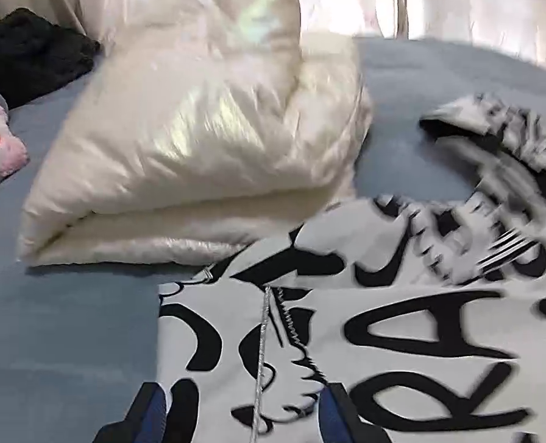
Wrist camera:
lens-to-folded cream puffy jacket at column 203, row 160 distance: 253 millimeters
distance between the black garment at column 33, row 51 and the folded cream puffy jacket at column 203, row 160: 1025 millimeters
farther of point column 74, row 188 and the black garment at column 33, row 51: the black garment at column 33, row 51
